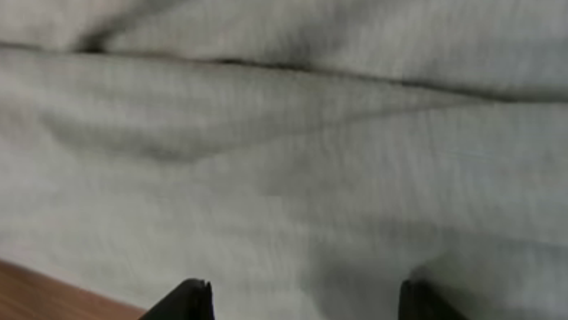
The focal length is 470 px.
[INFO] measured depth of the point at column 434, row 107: 9.6 centimeters
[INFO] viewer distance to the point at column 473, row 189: 9.8 centimeters
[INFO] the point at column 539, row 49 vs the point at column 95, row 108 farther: the point at column 95, row 108
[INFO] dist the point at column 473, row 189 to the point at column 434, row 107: 2.0 centimeters
